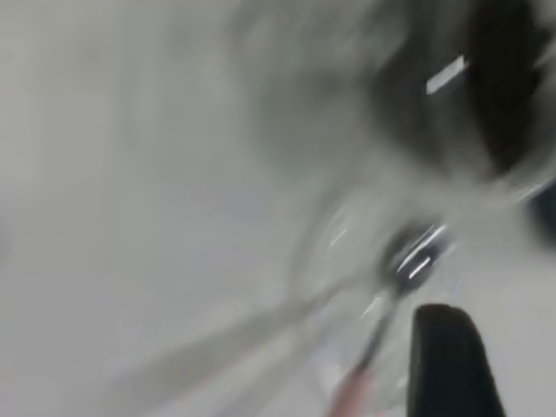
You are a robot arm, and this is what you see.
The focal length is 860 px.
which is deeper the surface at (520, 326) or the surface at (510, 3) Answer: The surface at (520, 326)
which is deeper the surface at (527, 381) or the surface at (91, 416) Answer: The surface at (527, 381)
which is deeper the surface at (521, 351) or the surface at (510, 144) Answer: The surface at (521, 351)
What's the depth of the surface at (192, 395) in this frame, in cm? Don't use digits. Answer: Twenty-nine centimetres
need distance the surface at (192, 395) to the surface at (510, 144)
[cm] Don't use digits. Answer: Thirteen centimetres
